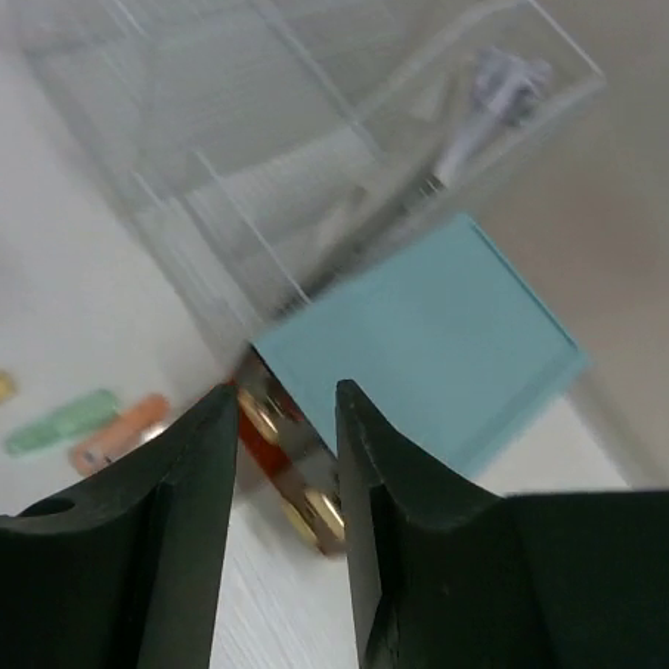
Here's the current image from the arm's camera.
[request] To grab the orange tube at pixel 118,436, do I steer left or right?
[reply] Left
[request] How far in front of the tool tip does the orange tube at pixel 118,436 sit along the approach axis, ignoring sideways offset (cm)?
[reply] 14.7 cm
